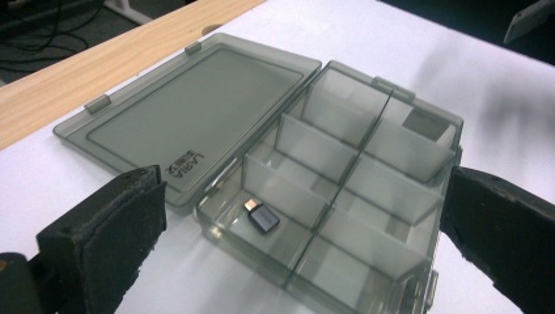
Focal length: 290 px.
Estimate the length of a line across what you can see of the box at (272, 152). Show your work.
Actual span: about 27.7 cm
Edges: (136, 79), (436, 240)
Span in pixels = sqrt((436 - 136)^2 + (240 - 79)^2) = 340 px
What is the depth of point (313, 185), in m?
0.23
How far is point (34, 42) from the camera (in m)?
1.32
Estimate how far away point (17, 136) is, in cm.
24.1
